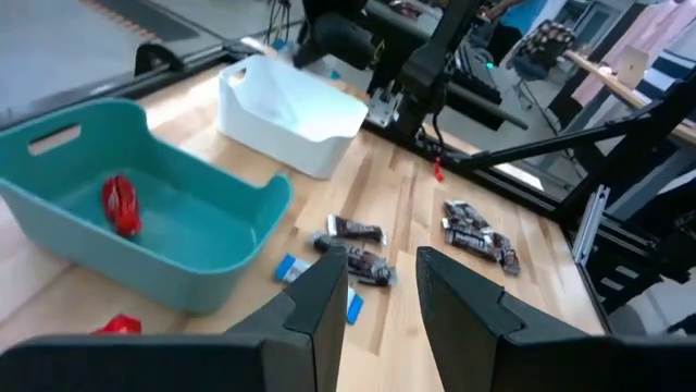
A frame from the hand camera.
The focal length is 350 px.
How far apart are the jaw tips and the teal basket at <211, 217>?
30.3 cm
Give the horizontal offset in the image from the fingertips to the red candy bar at <120, 200>.
22.3 cm to the left
What forward distance along the tool axis separates the fingertips from the red candy bar at <120, 200>?
20.4 cm
